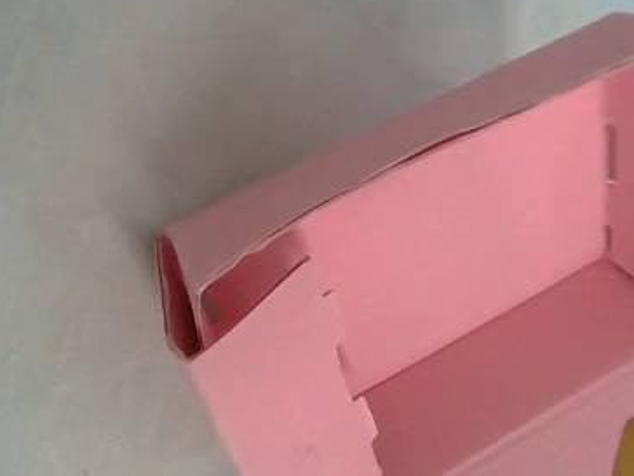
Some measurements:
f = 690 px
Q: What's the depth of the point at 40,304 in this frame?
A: ~15.5 cm
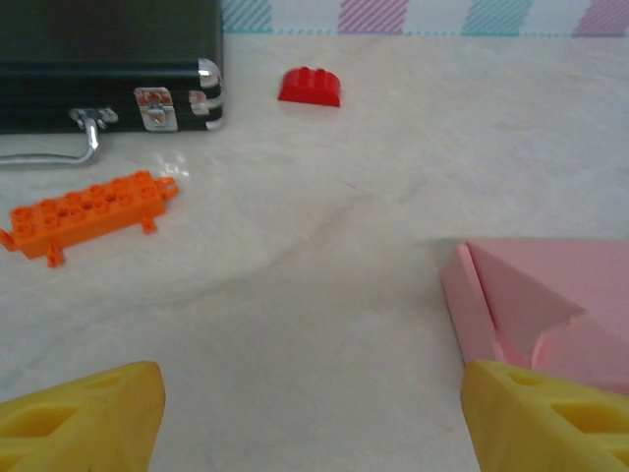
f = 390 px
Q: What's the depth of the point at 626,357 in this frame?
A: ~13.3 cm
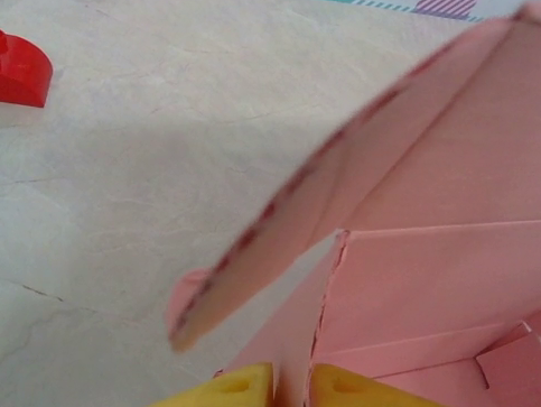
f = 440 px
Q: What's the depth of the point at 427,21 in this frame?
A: ~46.8 cm
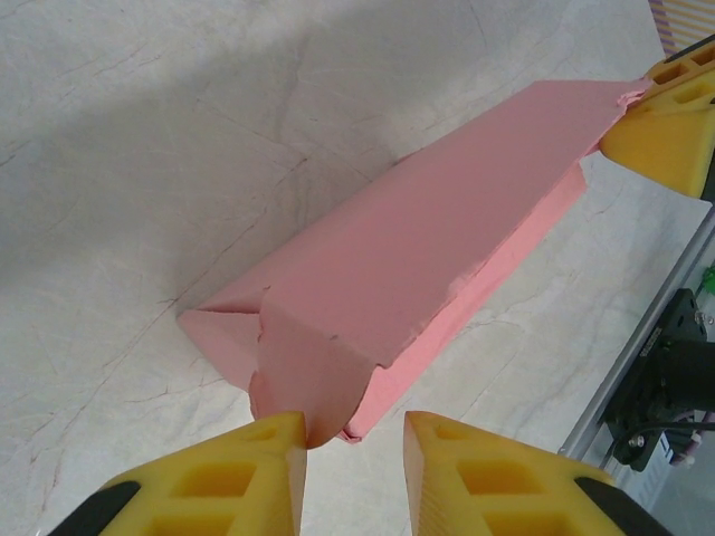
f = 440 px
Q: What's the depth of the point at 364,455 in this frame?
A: ~23.9 cm
